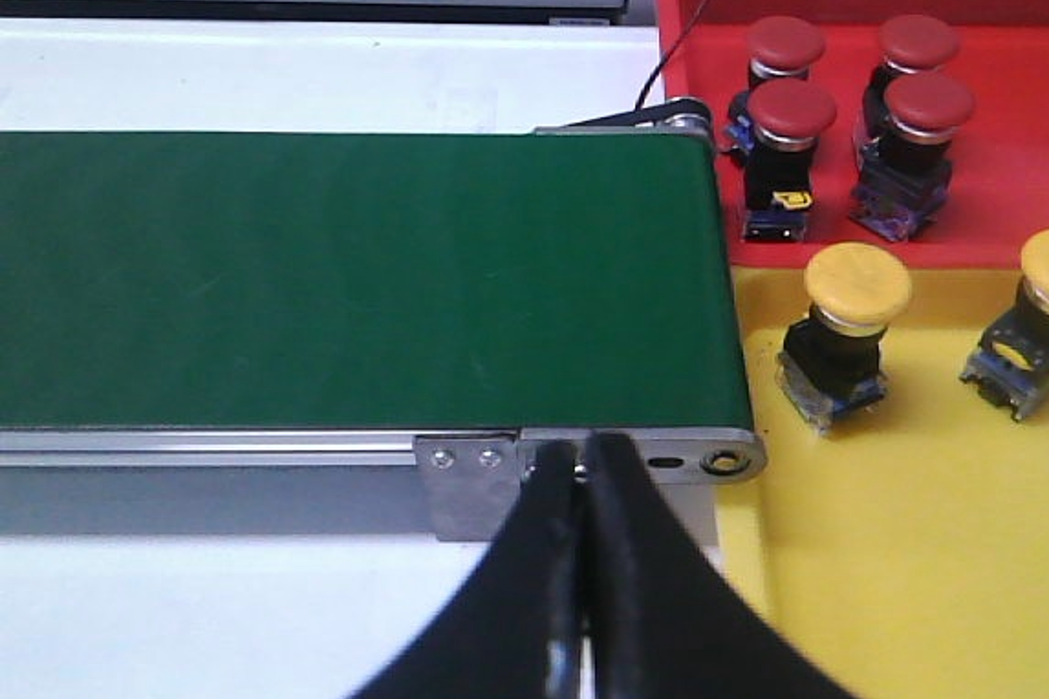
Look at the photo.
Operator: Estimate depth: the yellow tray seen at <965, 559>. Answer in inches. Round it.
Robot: 13 in.
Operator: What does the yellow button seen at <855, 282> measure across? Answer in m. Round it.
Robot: 0.04 m.
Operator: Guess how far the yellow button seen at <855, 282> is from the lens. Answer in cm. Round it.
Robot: 32 cm.
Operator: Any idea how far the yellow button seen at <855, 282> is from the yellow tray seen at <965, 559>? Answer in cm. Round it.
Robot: 11 cm.
